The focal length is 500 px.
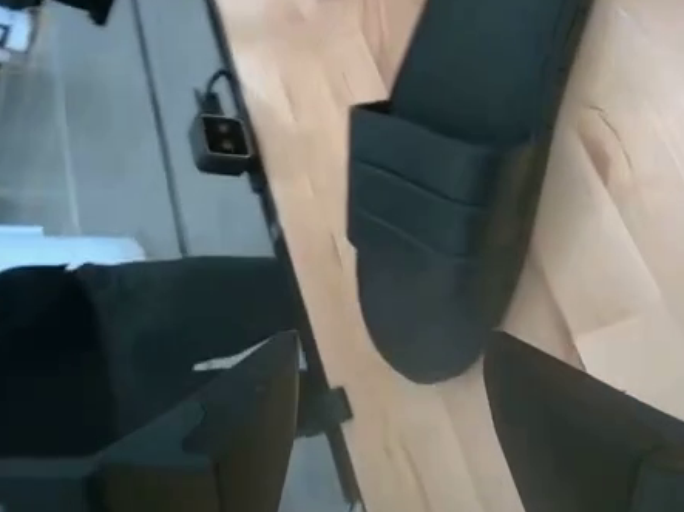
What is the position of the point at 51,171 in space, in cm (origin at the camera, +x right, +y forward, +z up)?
(-259.0, 450.4, 75.1)

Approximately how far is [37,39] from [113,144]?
2535mm

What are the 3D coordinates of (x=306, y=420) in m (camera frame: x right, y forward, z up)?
(-0.028, 0.395, -0.130)

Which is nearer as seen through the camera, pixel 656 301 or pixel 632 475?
pixel 632 475

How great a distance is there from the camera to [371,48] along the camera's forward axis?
351 millimetres

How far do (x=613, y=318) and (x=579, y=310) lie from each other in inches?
0.63

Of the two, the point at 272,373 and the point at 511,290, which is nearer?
the point at 272,373

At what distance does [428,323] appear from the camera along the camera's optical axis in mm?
265

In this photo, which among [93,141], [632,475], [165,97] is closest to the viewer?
[632,475]

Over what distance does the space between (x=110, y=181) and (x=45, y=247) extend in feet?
2.72

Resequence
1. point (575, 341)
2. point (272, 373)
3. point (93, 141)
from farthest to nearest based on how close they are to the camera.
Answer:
point (93, 141) > point (575, 341) > point (272, 373)

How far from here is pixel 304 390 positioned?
0.41 meters

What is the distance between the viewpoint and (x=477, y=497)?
28.8 cm

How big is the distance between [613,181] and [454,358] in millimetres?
117

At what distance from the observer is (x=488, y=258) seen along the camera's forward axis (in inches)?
9.34

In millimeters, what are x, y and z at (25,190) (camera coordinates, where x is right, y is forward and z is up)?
(-3338, 5318, 692)

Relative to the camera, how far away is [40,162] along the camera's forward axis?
4.78 m

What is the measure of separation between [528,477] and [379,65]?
0.31 meters

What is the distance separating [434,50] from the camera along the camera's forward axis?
28.0 centimetres

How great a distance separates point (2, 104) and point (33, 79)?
3.108ft

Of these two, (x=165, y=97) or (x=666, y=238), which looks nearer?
(x=666, y=238)

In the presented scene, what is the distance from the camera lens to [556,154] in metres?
0.25

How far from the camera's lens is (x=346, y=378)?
37.5 cm
